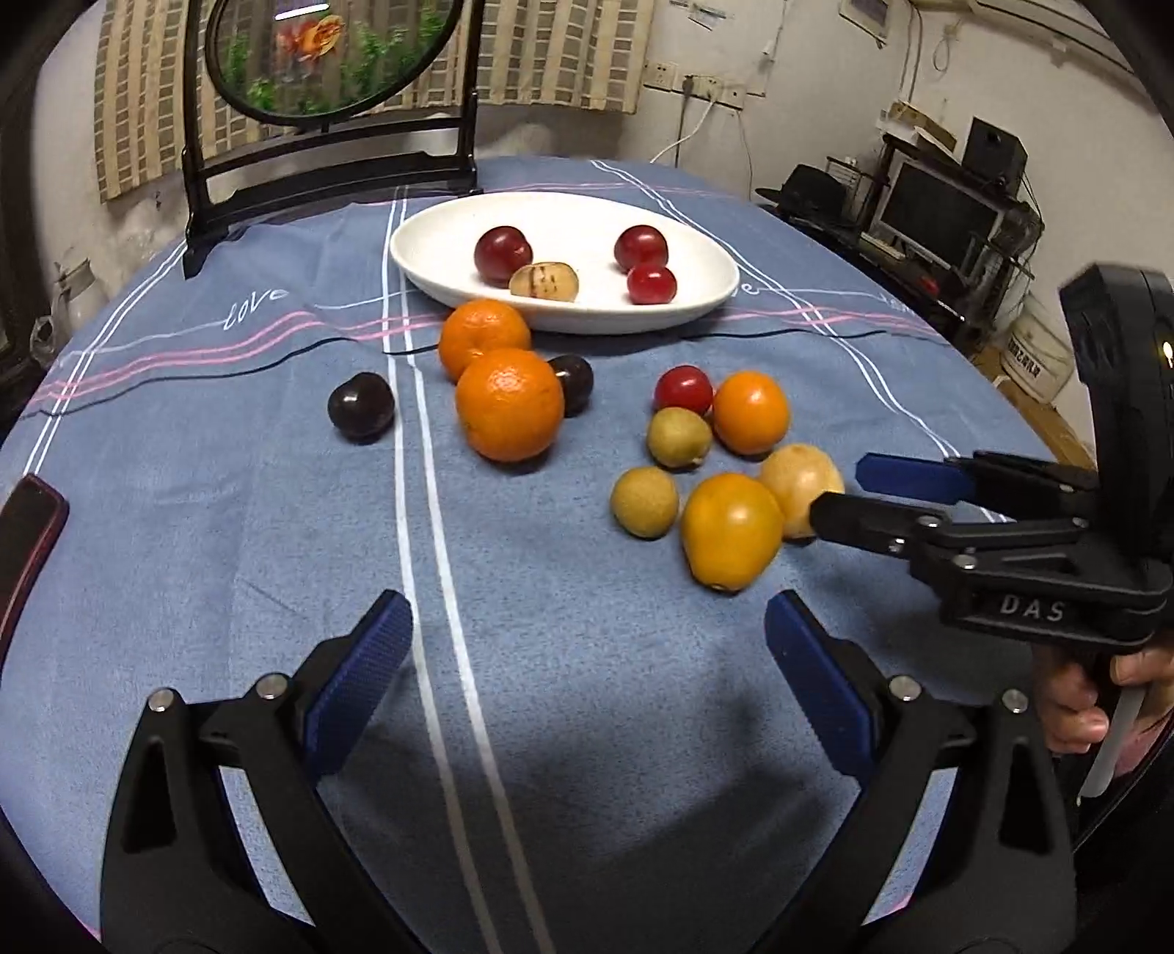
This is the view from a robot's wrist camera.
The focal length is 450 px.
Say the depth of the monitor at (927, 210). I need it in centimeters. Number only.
97.5
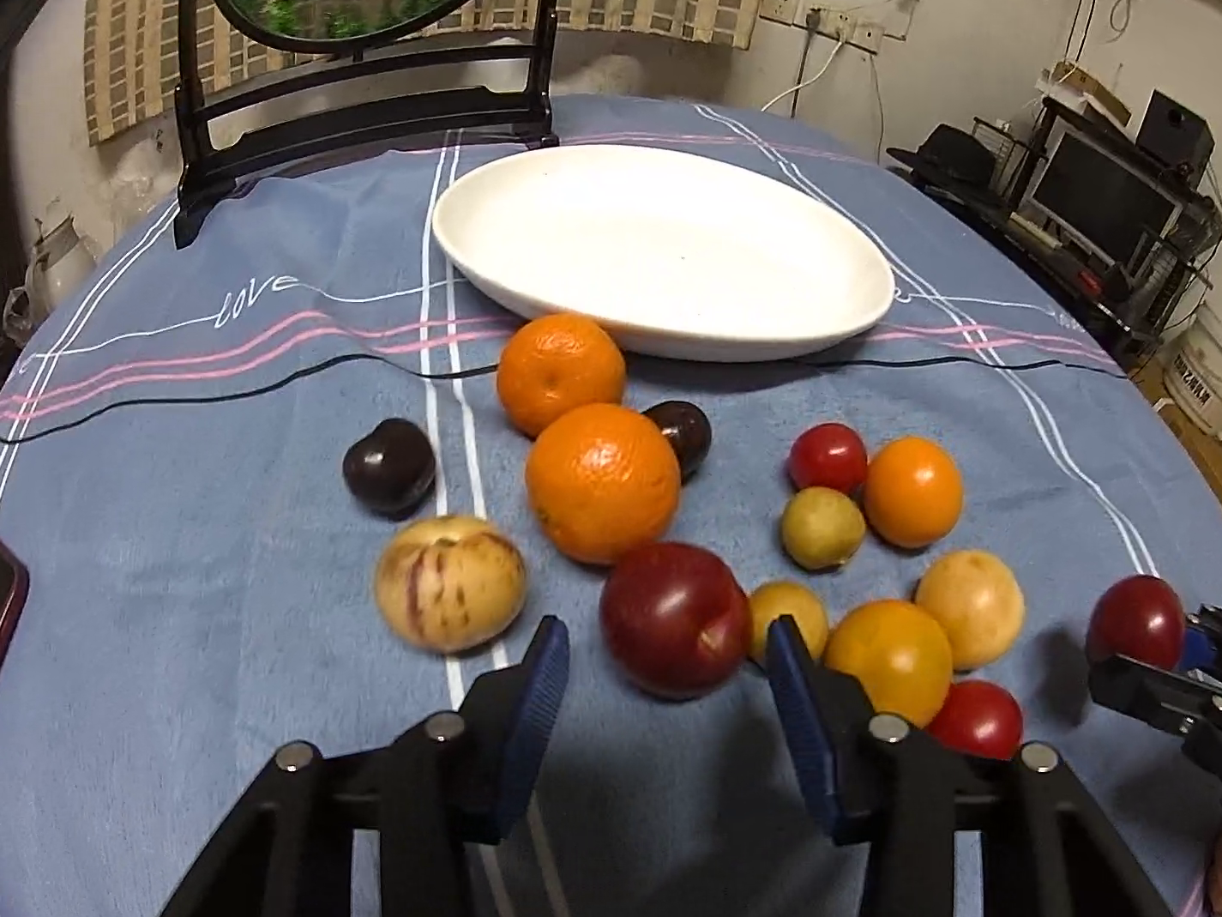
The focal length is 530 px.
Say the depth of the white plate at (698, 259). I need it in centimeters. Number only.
27.9
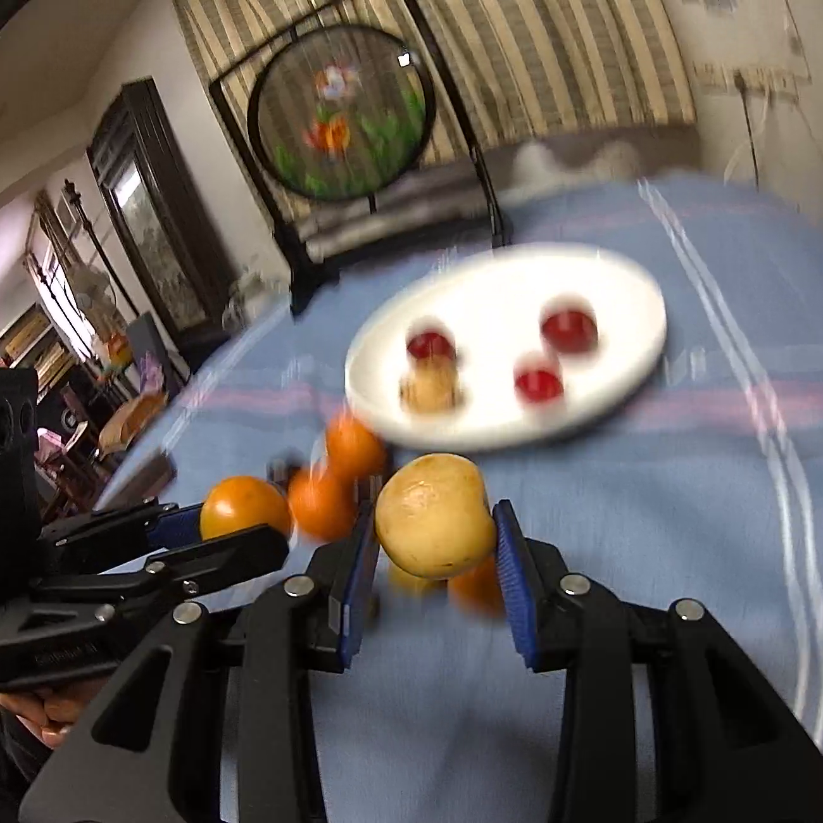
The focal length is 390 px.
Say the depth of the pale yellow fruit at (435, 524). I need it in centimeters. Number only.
10.0
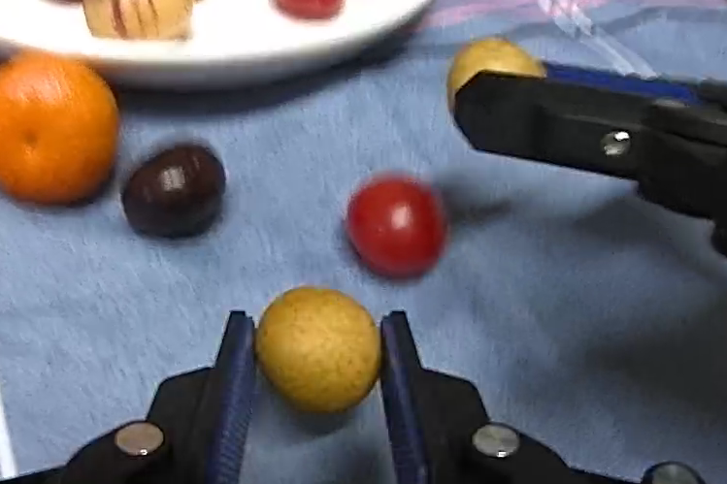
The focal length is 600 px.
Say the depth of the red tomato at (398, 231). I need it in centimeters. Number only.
16.3
